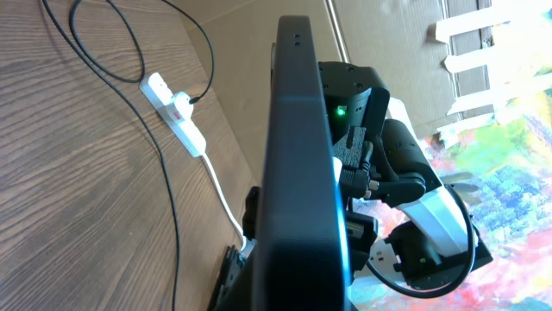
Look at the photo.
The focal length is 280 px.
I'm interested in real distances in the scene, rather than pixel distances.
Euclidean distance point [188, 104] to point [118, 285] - 0.364 m.
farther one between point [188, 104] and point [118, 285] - Point [188, 104].
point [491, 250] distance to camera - 1.145 m.
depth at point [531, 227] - 1.092 m.
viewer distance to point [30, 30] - 0.362 m.
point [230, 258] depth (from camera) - 0.655 m.
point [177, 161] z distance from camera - 0.596 m.
